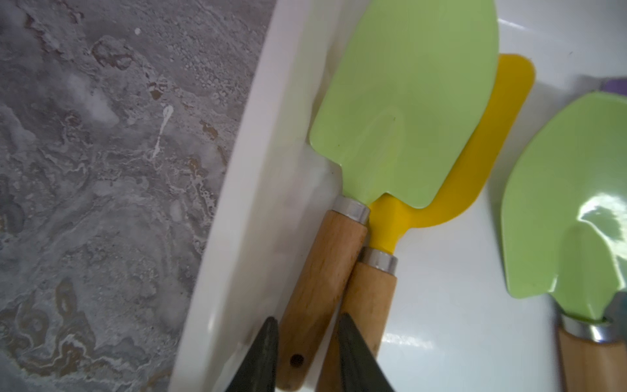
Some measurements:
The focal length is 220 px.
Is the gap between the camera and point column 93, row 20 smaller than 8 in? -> yes
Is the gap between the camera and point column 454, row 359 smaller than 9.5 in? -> yes
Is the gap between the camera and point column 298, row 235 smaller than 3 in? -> no
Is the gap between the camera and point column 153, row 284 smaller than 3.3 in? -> no
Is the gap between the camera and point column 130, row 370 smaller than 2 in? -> no
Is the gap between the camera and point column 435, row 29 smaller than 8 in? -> yes
